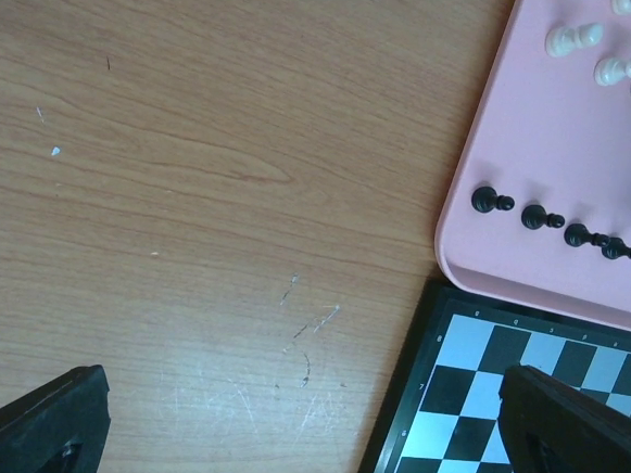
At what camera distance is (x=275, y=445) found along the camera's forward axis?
250 millimetres

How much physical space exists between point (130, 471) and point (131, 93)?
196 millimetres

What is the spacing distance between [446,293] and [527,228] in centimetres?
7.3

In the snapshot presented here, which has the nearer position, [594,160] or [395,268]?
[395,268]

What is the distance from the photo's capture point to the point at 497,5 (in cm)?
23.5

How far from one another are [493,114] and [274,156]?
0.13 m

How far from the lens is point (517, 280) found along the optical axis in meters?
0.28

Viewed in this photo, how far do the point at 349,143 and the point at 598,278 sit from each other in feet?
0.69

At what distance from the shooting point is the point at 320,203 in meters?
0.23

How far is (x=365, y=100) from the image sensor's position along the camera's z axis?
223mm

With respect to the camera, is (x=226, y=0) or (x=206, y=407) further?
(x=206, y=407)

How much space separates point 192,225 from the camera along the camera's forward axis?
0.682ft

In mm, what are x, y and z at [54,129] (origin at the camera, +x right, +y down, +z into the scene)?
(-114, -47, 180)

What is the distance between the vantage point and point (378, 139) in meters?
0.23

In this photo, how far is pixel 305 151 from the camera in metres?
0.22

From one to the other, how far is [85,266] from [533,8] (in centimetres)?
27.3

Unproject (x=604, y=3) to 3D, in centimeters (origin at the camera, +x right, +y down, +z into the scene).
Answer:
(16.9, -13.6, 25.3)

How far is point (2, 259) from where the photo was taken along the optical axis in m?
0.18

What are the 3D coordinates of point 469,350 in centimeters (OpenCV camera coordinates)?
(9.4, 7.0, 26.1)

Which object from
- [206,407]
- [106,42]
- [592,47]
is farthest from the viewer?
[592,47]

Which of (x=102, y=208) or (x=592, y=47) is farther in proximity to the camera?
(x=592, y=47)

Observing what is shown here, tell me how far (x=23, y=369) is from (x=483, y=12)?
0.30 meters

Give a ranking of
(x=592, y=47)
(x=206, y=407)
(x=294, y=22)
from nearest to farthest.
1. (x=294, y=22)
2. (x=206, y=407)
3. (x=592, y=47)
